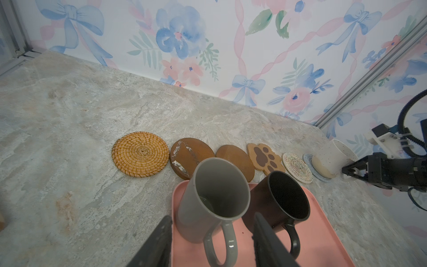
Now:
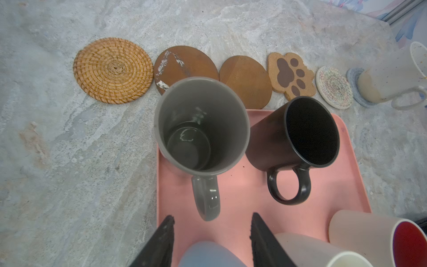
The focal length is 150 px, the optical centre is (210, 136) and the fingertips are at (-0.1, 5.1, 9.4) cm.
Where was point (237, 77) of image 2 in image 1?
[228, 159]
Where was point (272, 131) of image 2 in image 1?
[261, 198]
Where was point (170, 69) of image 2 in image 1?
[182, 153]
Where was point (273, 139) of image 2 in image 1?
[263, 203]
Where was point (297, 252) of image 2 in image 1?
out of view
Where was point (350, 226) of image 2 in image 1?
out of view
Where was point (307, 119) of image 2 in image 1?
[284, 187]
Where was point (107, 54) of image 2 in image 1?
[137, 141]
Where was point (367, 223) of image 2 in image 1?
out of view
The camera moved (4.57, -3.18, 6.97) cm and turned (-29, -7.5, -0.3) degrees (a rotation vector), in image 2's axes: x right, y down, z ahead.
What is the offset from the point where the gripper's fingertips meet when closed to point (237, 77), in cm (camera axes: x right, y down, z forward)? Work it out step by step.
In image 1: (228, 159)
Lens distortion: small, but non-square pixels can throw off triangulation
Depth ≈ 27.6 cm
Right of the camera ≈ 5.0 cm
Down from the camera ≈ -10.3 cm
From the fingertips = (right, down, depth) - fingertips = (5.0, -10.3, 27.6) - (-0.1, 5.1, 9.4) = (5.1, -15.4, 18.2) cm
Is that point where the fingertips would close? no
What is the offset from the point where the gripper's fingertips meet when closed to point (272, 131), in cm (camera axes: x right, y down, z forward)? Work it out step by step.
In image 1: (261, 198)
Lens distortion: small, but non-square pixels can throw off triangulation
Depth ≈ 18.4 cm
Right of the camera = (x - centre x) × depth / focal length = (272 - 210) × 18.4 / 150 = 7.6 cm
Down from the camera = (y - centre y) × depth / focal length = (131 - 136) × 18.4 / 150 = -0.6 cm
From the fingertips = (right, down, depth) - fingertips = (7.6, -0.6, 18.4) - (-0.1, 5.1, 9.4) = (7.7, -5.7, 9.0) cm
Is that point where the fingertips would close? no
